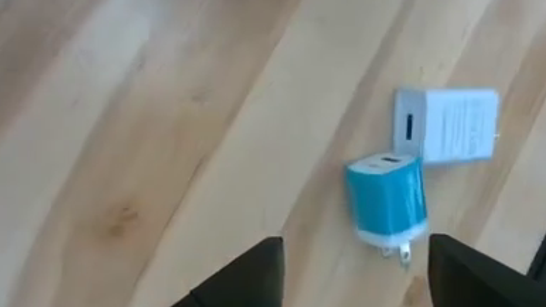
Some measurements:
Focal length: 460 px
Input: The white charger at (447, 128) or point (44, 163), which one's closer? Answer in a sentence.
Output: I'd say point (44, 163).
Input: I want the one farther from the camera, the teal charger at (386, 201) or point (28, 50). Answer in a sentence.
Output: My answer is the teal charger at (386, 201).
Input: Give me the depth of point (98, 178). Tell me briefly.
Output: Roughly 6.6 inches.
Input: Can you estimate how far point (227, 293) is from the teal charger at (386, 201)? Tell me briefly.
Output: approx 5.0 inches
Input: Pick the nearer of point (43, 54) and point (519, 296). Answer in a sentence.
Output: Pretty sure it's point (519, 296).
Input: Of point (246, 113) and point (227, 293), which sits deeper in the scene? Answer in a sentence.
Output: Point (246, 113) is farther.
